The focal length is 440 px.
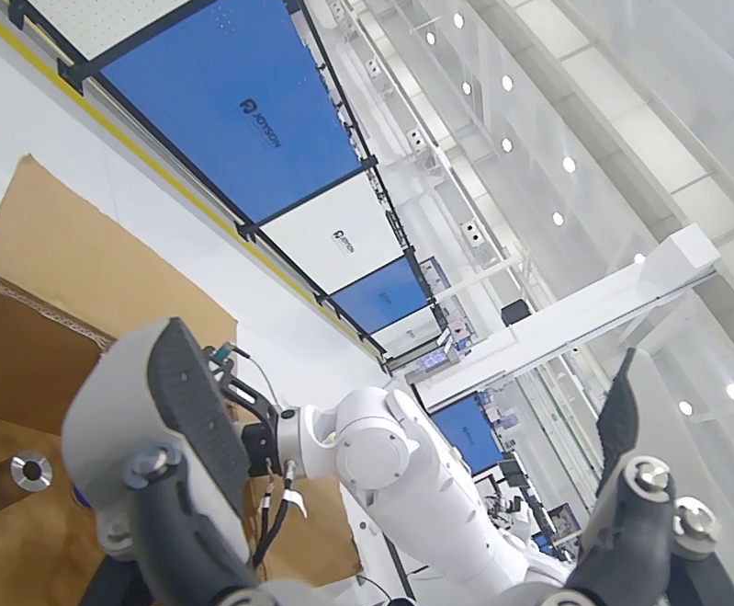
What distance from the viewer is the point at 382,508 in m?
0.429

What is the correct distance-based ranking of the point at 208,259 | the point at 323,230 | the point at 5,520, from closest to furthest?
the point at 5,520 → the point at 208,259 → the point at 323,230

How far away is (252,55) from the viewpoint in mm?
2412

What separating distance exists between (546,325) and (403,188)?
142.69 inches

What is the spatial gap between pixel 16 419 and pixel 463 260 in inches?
305.69

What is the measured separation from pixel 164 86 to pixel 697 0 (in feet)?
18.106

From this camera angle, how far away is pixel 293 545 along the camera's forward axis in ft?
1.568

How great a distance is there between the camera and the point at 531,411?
24.423 ft

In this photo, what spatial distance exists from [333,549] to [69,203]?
0.458 m

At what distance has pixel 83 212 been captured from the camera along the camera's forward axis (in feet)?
1.406

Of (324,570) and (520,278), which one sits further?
(520,278)

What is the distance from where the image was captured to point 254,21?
227.3cm

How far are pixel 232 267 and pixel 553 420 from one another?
21.147ft

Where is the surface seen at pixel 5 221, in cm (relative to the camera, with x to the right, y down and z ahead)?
(-27.5, -6.2, 35.0)

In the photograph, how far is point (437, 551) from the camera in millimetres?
417

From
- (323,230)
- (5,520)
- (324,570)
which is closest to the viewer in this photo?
(5,520)

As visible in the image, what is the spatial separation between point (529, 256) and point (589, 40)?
134.11 inches

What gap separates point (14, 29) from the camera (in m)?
1.903

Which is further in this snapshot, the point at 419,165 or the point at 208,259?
the point at 419,165

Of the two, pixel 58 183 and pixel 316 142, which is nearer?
pixel 58 183

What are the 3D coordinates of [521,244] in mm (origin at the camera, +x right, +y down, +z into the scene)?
(2819, -1080, 7876)

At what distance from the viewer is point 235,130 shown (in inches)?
108.07

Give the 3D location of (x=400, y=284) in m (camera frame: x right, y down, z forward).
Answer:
(0.379, -0.205, 4.914)
